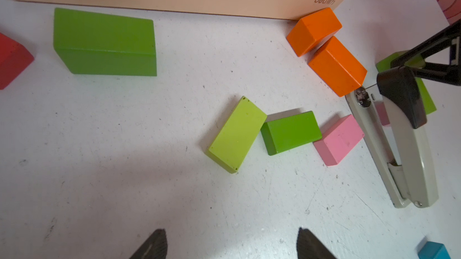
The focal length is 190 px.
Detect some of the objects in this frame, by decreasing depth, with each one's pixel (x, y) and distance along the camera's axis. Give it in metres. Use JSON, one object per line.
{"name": "lime green block", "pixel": [417, 61], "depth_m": 0.251}
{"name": "pink block", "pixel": [380, 106], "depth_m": 0.222}
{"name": "orange block", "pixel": [334, 63], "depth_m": 0.214}
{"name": "orange block", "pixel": [312, 31], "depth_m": 0.207}
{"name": "pink block", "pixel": [335, 144], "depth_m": 0.195}
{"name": "green block", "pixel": [280, 135], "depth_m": 0.175}
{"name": "green block", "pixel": [229, 149], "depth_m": 0.154}
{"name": "green block", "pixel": [87, 43], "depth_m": 0.122}

